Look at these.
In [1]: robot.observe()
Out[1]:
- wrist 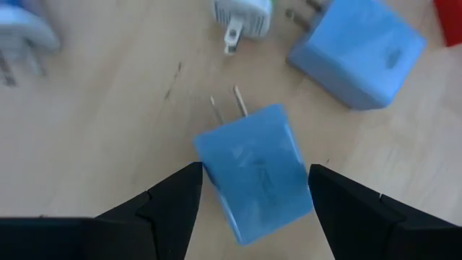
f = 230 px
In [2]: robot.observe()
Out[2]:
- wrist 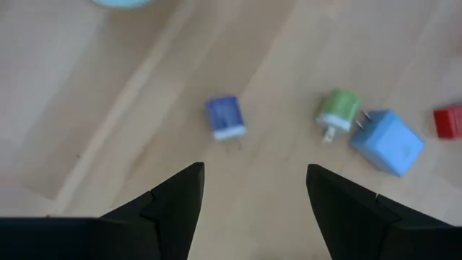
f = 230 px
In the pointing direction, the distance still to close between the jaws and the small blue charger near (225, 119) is 0.10 meters.
